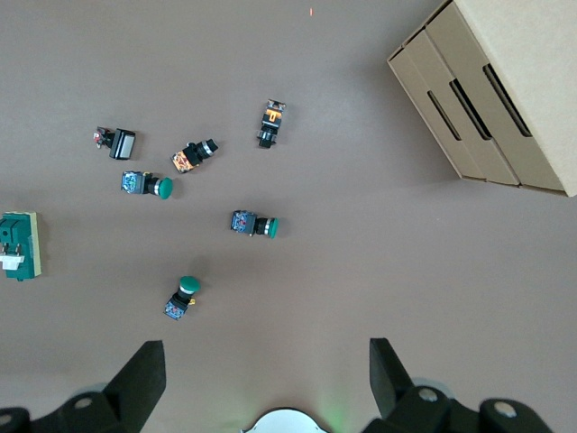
Camera-wise, point (403, 363) or point (422, 70), which is closer?
point (422, 70)
Please tell me the depth of point (503, 213) as seen from the camera. Roughly is fine.
around 62cm
Estimate, in the real 3D scene, the distance from point (403, 363) to point (320, 234). Roughly is fine.
around 31cm
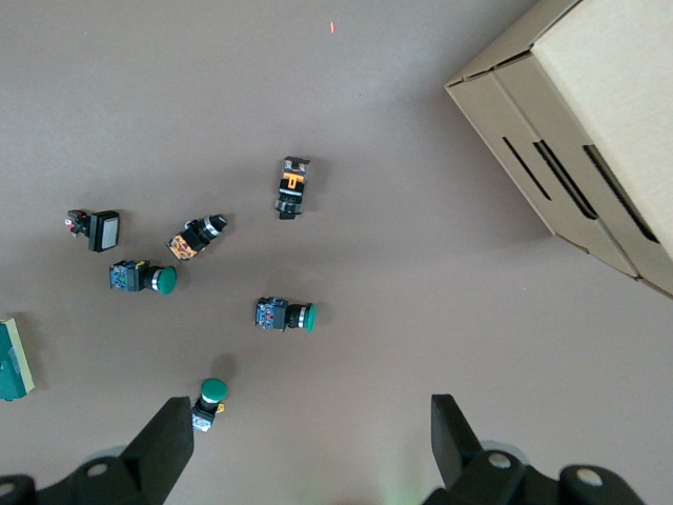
Camera-wise, point (135, 208) or point (628, 122), which is closer?
point (628, 122)
Please tell me the depth of point (549, 218) as seen from the camera. Roughly is fine.
around 49cm
Estimate, in the real 3D scene, the distance from point (293, 174) to point (135, 208). Roughly is fine.
around 22cm
